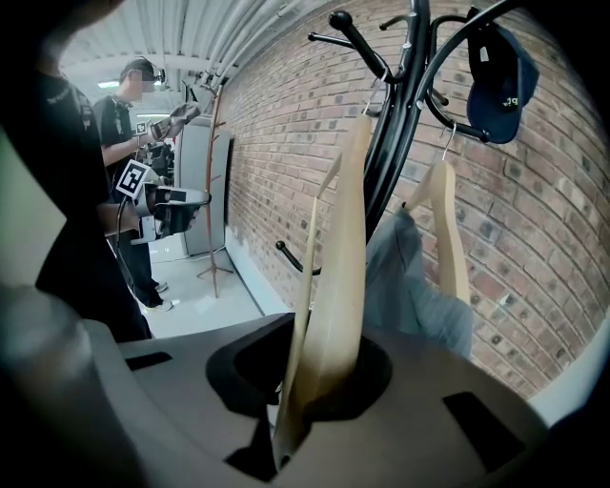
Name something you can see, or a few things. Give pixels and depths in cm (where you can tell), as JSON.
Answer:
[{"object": "cap", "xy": [500, 81]}, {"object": "brick wall", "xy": [277, 144], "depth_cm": 77.8}, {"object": "pale wooden clothes hanger", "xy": [348, 239]}, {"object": "rack", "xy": [400, 125], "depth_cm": 13.1}]

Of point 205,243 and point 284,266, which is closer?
point 284,266

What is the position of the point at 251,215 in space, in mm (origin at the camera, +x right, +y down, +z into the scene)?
(-453, -226, 1185)

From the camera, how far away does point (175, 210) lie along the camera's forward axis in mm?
241

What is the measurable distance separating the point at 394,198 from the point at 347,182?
401mm

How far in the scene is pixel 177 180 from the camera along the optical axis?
111.8 cm

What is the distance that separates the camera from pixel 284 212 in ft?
2.718

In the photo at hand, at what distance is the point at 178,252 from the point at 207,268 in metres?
0.516

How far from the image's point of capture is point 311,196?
656mm

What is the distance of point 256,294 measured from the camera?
1311mm

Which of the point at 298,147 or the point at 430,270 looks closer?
the point at 430,270

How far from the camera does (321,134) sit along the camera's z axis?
0.546 m

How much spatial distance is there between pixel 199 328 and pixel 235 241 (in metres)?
0.990

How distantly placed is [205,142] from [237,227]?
970 mm

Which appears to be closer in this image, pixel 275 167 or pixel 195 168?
pixel 275 167

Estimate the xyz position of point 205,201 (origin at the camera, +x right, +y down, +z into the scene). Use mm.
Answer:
(-192, -79, 244)

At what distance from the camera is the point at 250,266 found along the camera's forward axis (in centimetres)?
136.0

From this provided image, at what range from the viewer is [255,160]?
1.004 m
